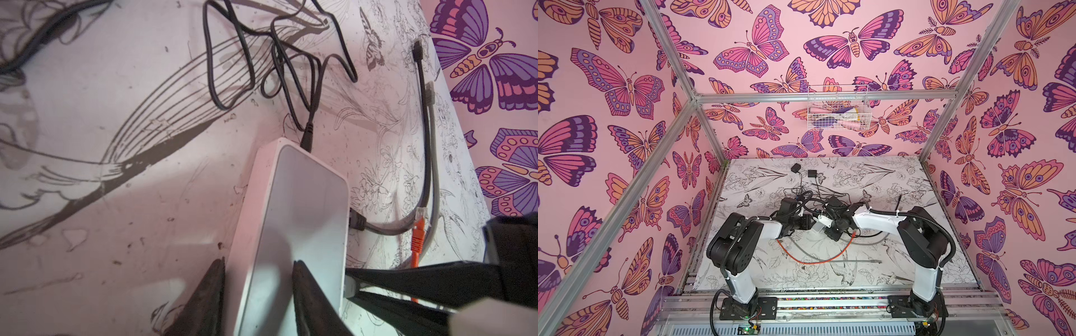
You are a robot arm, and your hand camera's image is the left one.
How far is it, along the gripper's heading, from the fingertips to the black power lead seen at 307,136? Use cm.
7.3
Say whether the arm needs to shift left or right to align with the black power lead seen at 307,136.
right
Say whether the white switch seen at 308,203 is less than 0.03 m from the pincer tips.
No.
